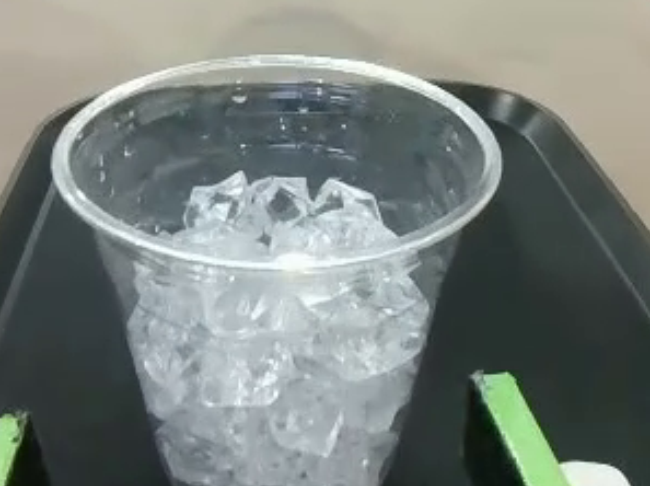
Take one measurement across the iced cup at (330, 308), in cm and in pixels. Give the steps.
True span ≈ 11.0 cm
Opposite edges: (236, 60), (390, 463)
Span in the image = √((390 − 236)² + (463 − 60)²) = 431 px
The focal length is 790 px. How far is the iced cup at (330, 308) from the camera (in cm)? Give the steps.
Distance = focal length × true span / span in the image = 790 × 11.0 / 431 = 20.2 cm
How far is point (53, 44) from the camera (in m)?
0.53
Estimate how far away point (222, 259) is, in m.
0.13
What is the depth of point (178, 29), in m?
0.55
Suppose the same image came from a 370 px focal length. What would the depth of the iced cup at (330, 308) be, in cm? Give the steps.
Distance = focal length × true span / span in the image = 370 × 11.0 / 431 = 9.4 cm
